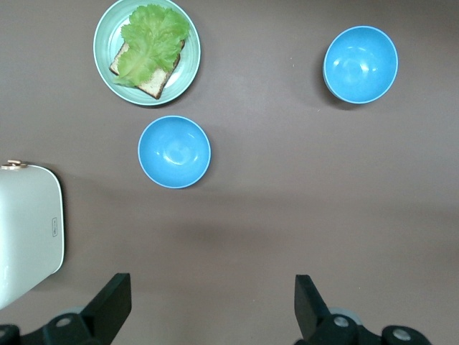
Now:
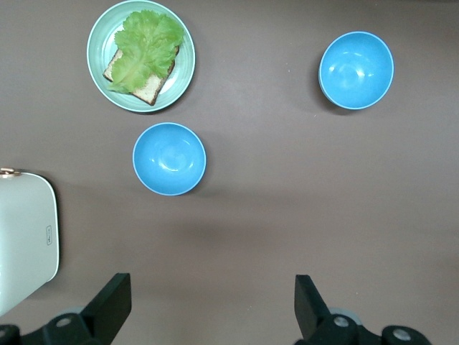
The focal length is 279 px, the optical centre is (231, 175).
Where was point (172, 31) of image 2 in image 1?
[178, 25]
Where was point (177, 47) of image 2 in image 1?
[183, 41]
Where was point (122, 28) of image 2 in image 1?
[128, 22]
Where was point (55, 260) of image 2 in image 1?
[60, 252]
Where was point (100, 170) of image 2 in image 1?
[106, 163]
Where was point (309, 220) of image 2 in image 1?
[312, 214]
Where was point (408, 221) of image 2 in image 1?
[411, 215]
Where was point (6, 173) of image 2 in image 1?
[13, 165]
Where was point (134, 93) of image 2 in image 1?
[140, 87]
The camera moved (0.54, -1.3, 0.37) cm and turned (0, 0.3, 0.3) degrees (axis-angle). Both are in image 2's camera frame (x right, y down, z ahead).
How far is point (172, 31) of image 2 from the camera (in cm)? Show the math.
Match in image 1: (178, 25)
Lens distortion: small
Corrected for the turn = (178, 25) rotated by (0, -0.3, -0.3) degrees = (176, 25)
Disparity in y = 25 - 31 = -6 px, too small to triangulate
Depth ≈ 50.5 cm
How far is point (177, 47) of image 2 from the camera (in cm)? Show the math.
Match in image 1: (183, 41)
Lens distortion: small
Corrected for the turn = (183, 41) rotated by (0, -0.3, -0.3) degrees = (181, 41)
Disparity in y = 41 - 47 = -6 px, too small to triangulate
Depth ≈ 51.6 cm
